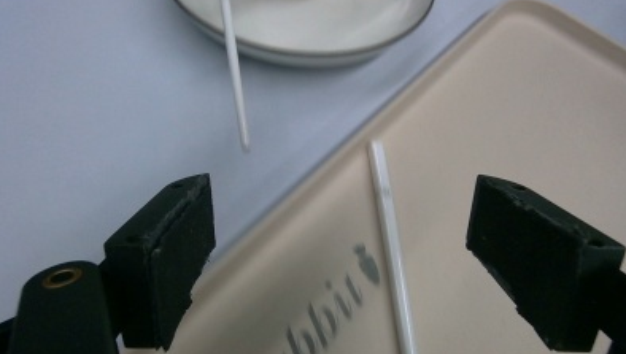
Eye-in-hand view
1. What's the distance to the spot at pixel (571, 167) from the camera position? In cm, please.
roughly 20.8 centimetres
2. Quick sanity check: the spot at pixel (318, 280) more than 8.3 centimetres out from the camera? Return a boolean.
true
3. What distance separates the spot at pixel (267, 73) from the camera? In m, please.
roughly 0.214 metres
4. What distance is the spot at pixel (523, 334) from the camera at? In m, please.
roughly 0.159 metres
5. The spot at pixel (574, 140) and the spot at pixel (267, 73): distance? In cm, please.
roughly 19.8 centimetres
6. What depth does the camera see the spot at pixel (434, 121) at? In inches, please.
roughly 8.3 inches
